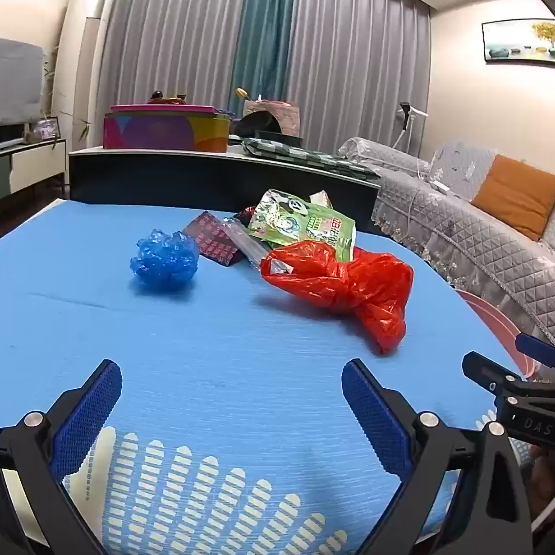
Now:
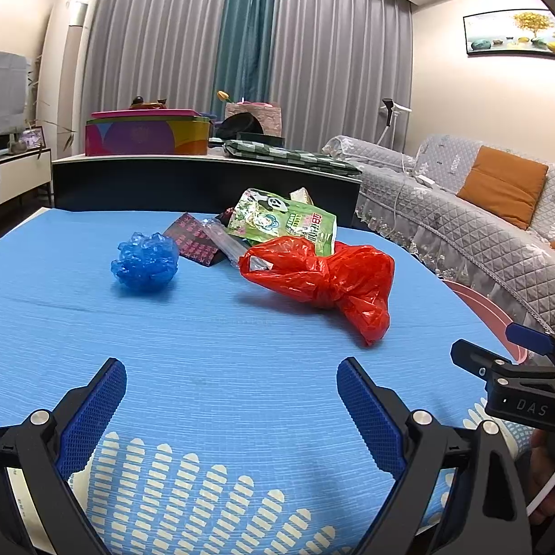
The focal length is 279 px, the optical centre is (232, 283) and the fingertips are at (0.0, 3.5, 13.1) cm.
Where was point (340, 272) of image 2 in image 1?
[359, 280]
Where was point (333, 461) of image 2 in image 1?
[345, 467]
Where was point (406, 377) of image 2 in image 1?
[418, 385]
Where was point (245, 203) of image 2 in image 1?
[266, 204]
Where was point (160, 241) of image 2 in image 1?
[181, 240]
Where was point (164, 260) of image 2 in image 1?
[185, 260]
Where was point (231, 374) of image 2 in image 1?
[249, 378]
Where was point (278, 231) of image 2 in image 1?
[299, 234]
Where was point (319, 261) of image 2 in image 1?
[340, 267]
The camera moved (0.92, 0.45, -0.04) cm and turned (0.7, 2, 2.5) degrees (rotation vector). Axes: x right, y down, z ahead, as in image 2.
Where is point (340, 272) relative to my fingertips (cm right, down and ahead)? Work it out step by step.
In image 1: (359, 280)
Lens distortion: small
Corrected for the turn = (359, 280) rotated by (-0.7, -2, -2.5) degrees = (347, 278)
Parallax in x = 347 - 340 = 7 px, too small to triangulate
Depth by eye ≈ 22.2 cm
Right of the camera ≈ 9.0 cm
Down from the camera ≈ -0.9 cm
Offset = (right, down, depth) - fingertips = (9.0, -0.9, 22.2) - (0.0, 3.5, 13.1) = (9.0, -4.4, 9.1) cm
Would the fingertips close on that exact spot? no
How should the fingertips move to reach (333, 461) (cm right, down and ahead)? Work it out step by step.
In image 1: (345, 467)
Lens distortion: too large to triangulate
Depth by eye ≈ 12.3 cm
Right of the camera ≈ 5.5 cm
Down from the camera ≈ 9.8 cm
Offset = (right, down, depth) - fingertips = (5.5, 9.8, 12.3) - (0.0, 3.5, 13.1) = (5.5, 6.3, -0.8) cm
Would the fingertips close on that exact spot? no
